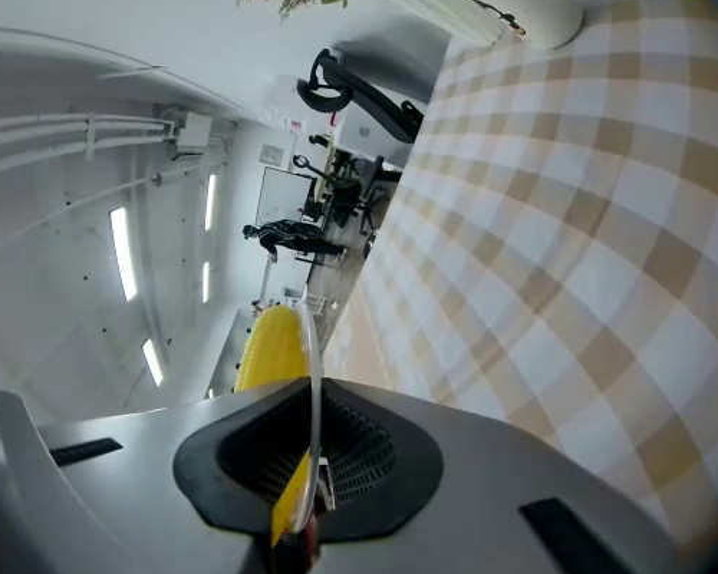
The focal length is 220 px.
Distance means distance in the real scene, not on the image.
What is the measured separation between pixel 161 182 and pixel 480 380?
2767 millimetres

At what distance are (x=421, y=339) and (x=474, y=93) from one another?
331 millimetres

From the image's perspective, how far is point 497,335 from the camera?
0.570 feet

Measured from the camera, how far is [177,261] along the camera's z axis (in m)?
2.236

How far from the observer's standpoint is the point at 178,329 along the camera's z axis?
2.600 m

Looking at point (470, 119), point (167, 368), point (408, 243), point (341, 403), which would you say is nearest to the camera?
point (341, 403)

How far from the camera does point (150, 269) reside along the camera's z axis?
5.769 feet

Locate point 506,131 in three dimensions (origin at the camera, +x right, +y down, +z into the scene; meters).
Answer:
(0.161, -0.156, 0.177)

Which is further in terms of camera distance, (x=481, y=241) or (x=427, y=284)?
(x=427, y=284)

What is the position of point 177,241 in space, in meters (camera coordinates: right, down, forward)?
(-2.285, -0.549, 2.125)

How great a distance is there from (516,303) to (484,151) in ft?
0.556

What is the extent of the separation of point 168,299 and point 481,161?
333.9 centimetres

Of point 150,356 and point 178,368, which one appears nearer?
point 150,356

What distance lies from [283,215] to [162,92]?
6.050ft

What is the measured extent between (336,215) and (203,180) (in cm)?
200.5

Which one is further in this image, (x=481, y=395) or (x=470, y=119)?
(x=470, y=119)

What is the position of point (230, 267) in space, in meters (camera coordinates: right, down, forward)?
(-2.035, -0.289, 3.056)

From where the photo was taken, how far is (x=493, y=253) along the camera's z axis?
0.626 ft

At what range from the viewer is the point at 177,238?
6.933ft

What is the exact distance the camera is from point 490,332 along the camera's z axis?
18.1cm

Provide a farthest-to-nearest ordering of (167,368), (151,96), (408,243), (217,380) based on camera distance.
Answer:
(217,380) → (167,368) → (151,96) → (408,243)

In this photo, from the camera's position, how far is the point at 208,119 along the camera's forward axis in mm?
1607

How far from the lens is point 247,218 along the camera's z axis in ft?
9.241
